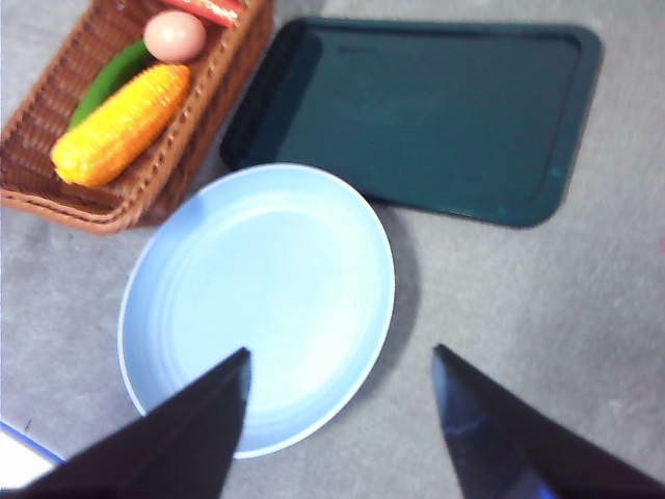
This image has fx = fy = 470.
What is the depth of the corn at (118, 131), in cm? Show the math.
Real size ≈ 13.7 cm
Edge pixels: (62, 178), (188, 74)
Apparent size = √((188 − 62)² + (178 − 74)²) = 163 px
Depth = focal length × real size / apparent size = 470 × 13.7 / 163 = 39.5 cm
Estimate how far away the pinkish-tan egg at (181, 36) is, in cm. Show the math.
Real size ≈ 5.5 cm
Edge pixels: (143, 36), (205, 36)
Apparent size = 205 − 143 = 62 px
Depth = focal length × real size / apparent size = 470 × 5.5 / 62 = 41.7 cm
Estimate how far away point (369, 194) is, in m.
0.336
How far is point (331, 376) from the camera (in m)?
0.296
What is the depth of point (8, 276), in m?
0.428
